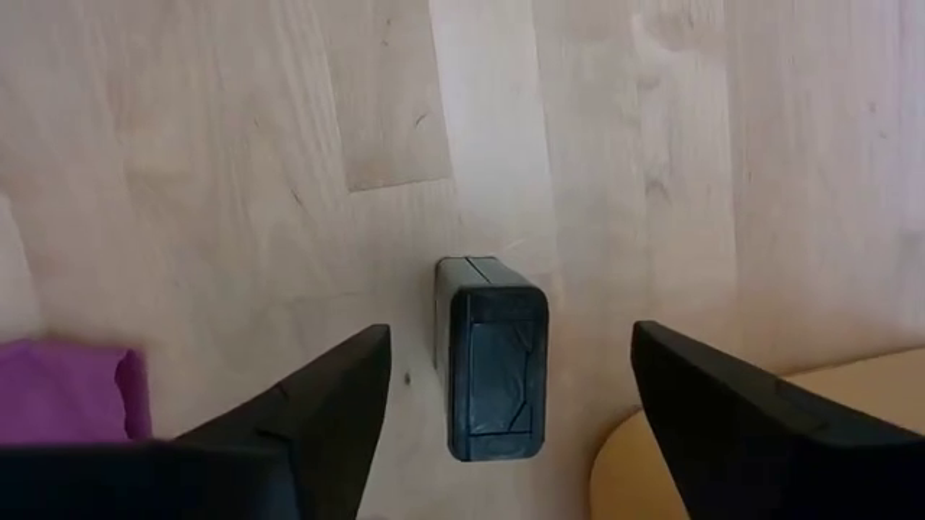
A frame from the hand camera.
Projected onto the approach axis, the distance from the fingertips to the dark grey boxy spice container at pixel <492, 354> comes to 2.1 centimeters.
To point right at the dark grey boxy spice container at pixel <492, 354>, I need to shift 0.3 centimeters to the left and 1.7 centimeters down.
